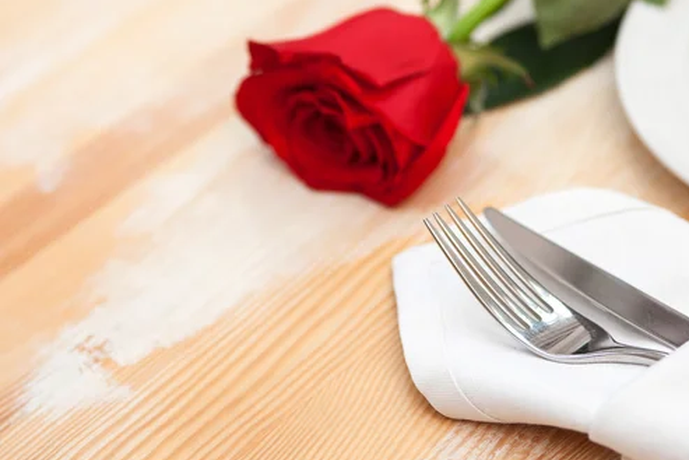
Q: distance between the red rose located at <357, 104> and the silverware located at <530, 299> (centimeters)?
10.4
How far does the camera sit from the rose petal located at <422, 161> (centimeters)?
47.3
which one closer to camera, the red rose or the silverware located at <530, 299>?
silverware
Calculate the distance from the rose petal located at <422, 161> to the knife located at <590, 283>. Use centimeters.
8.6
